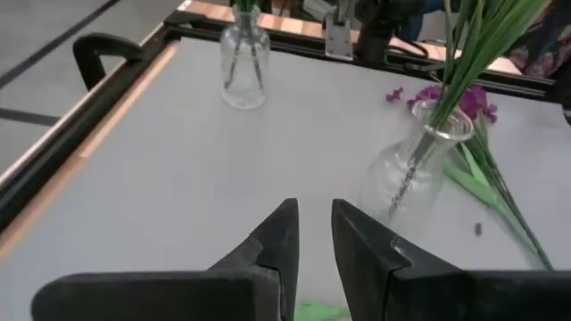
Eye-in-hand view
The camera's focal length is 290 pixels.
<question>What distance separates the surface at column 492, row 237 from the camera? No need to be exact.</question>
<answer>about 32 cm</answer>
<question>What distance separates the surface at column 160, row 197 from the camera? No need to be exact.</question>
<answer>about 30 cm</answer>
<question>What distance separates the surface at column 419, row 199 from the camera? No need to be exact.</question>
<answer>about 27 cm</answer>
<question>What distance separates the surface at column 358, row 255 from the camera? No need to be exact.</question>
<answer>about 7 cm</answer>
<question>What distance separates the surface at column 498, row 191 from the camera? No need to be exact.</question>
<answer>about 37 cm</answer>
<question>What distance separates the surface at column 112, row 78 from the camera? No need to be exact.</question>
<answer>about 41 cm</answer>
